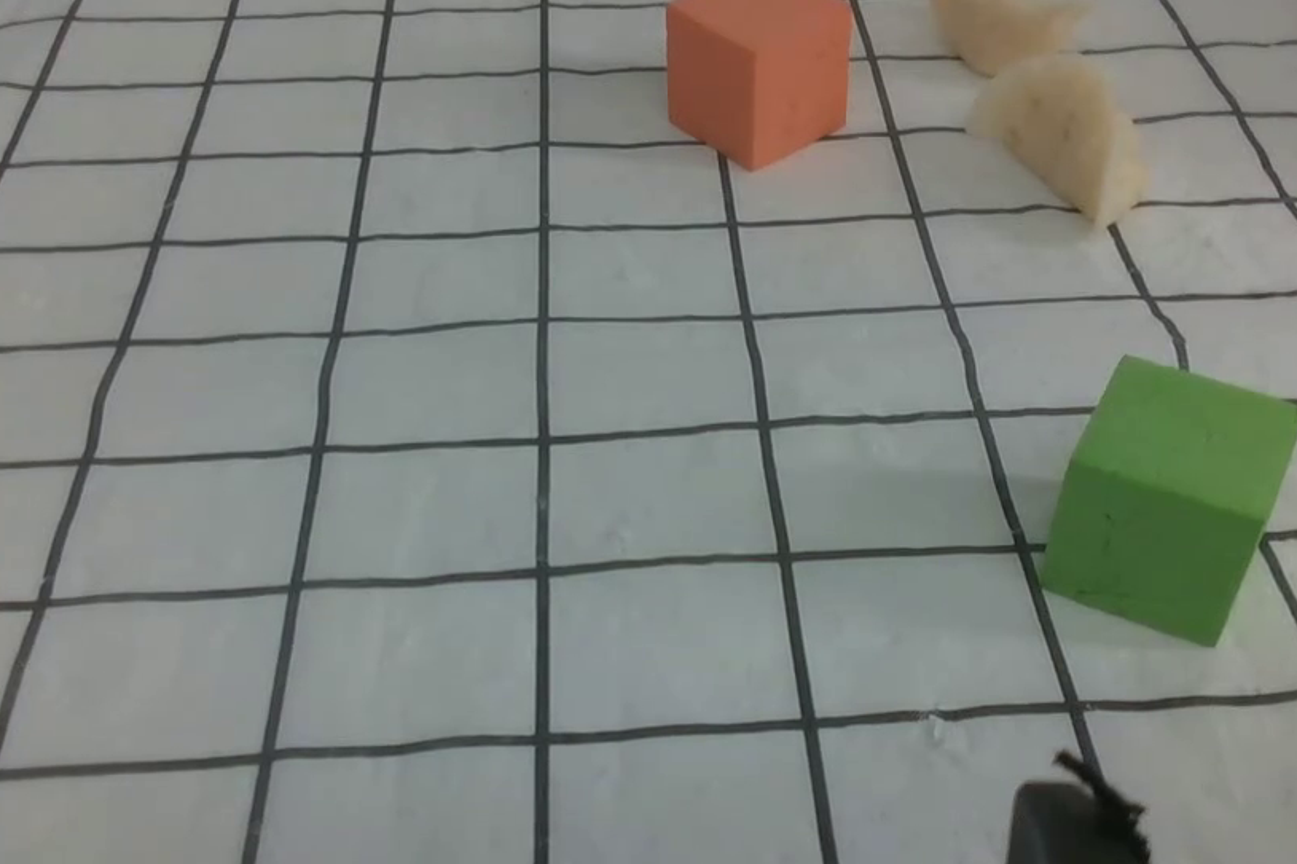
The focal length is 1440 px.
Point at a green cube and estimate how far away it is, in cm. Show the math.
Pixel: (1170, 498)
Opposite edges: (1124, 617), (1208, 378)
Size in the image = sqrt((1208 - 1124)^2 + (617 - 378)^2) = 253 px
Physical size: about 4.8 cm
Depth = focal length * physical size / size in the image = 1440 * 4.8 / 253 = 27.3 cm
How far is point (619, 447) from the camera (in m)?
0.315
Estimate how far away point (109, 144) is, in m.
0.403
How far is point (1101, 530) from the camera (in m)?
0.268
